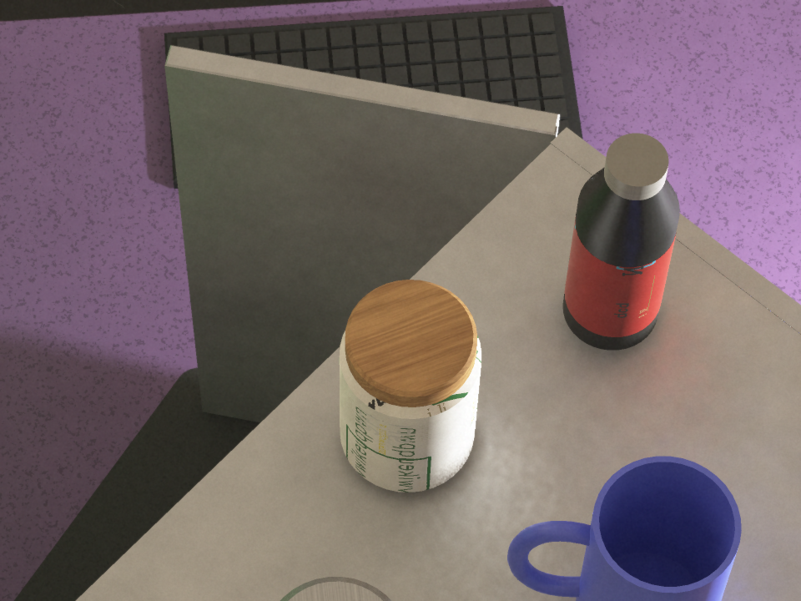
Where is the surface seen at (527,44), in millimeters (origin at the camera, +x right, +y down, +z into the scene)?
(95, -191, 2002)

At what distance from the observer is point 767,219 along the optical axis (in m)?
1.953

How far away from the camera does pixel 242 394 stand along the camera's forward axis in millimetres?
1831

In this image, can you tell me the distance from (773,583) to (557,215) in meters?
0.235

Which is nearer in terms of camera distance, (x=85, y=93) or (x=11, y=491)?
(x=11, y=491)

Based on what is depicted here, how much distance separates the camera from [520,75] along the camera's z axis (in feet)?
6.525

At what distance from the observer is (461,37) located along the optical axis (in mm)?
2004

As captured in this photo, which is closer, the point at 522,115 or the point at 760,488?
the point at 760,488

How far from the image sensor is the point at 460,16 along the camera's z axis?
2.017 metres

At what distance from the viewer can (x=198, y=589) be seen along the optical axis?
4.383ft

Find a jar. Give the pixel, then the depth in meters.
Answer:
[409,386], 1.268 meters

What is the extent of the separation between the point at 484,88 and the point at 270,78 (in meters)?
0.521

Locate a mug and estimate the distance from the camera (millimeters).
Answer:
(646,537), 1329 millimeters

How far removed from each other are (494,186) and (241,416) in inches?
15.74

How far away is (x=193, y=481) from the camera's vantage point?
6.057 ft

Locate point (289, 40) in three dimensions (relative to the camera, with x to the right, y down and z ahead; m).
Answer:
(-0.082, -0.194, 2.000)

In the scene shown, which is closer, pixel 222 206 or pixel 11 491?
pixel 222 206

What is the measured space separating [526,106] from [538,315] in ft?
1.914

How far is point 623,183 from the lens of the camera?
4.192 ft
